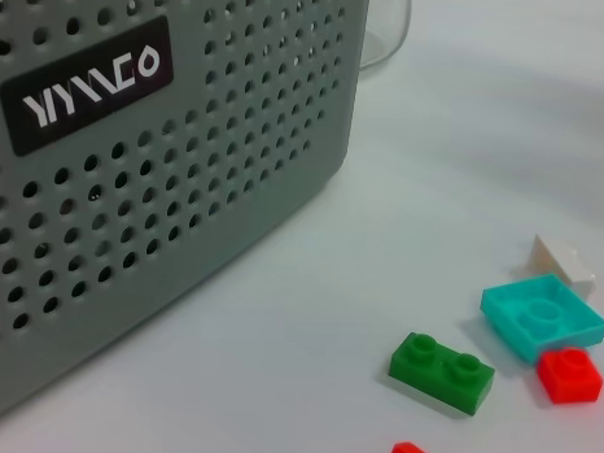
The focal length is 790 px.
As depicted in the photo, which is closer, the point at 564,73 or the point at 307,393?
the point at 307,393

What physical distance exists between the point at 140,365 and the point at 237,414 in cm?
4.1

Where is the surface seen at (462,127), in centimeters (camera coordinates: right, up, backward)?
(8.9, 5.5, -44.2)

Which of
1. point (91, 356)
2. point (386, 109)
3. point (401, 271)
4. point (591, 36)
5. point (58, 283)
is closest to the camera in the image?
point (58, 283)

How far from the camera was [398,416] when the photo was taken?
0.866ft

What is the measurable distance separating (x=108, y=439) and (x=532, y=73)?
0.37 meters

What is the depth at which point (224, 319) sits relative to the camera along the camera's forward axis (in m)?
0.30

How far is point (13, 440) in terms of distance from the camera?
9.70 inches

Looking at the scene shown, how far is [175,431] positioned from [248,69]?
12.4cm

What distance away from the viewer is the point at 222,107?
0.882 ft

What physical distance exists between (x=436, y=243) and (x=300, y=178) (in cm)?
6.6

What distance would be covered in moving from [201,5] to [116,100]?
1.63 inches

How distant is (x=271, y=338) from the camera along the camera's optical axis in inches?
11.46

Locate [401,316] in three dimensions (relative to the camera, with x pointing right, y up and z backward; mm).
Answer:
(38, -34, -305)

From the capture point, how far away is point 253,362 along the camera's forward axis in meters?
0.28

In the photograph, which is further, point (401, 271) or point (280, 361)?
point (401, 271)

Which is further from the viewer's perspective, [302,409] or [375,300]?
[375,300]

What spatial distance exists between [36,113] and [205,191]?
8.2 cm

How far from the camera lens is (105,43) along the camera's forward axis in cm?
21.5

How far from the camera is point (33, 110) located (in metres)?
0.20

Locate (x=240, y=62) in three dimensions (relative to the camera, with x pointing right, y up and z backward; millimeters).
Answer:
(-21, 56, -268)

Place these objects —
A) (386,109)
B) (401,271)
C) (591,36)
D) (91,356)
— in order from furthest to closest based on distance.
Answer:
(591,36) → (386,109) → (401,271) → (91,356)

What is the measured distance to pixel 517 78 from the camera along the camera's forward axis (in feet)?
1.65
